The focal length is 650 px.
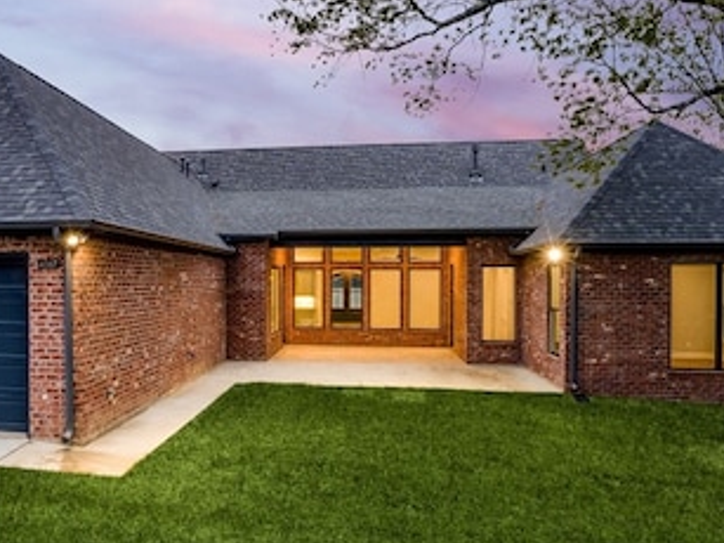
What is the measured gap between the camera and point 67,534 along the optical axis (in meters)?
4.92

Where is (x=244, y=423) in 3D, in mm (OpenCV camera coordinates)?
(-1791, 2276, 9415)

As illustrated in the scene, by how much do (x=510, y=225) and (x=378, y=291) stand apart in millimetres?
5203

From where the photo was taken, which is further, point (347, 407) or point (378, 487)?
point (347, 407)

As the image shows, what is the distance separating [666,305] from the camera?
13.3m

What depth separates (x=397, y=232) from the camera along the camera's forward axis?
1718cm

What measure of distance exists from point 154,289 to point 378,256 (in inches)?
445

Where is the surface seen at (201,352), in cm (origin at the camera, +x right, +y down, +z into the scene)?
(-365, 184, 1409)

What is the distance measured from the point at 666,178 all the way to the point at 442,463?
946cm

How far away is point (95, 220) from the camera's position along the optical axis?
24.8ft

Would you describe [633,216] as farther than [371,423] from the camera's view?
Yes

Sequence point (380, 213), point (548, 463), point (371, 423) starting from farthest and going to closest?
1. point (380, 213)
2. point (371, 423)
3. point (548, 463)

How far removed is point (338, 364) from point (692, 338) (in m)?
8.76

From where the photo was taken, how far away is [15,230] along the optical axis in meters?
7.54

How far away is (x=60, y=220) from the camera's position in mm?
7385

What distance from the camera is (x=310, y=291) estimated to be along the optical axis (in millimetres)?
21528

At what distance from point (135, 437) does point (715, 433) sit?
8233 millimetres

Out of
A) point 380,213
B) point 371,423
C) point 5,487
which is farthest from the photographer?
point 380,213

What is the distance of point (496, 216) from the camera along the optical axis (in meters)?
18.6

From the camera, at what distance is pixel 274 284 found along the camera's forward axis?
18.8 meters

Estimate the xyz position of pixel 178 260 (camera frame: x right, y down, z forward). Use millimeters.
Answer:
(-3604, -200, 12133)

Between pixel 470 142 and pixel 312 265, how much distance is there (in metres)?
7.61

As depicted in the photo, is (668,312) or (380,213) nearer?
(668,312)
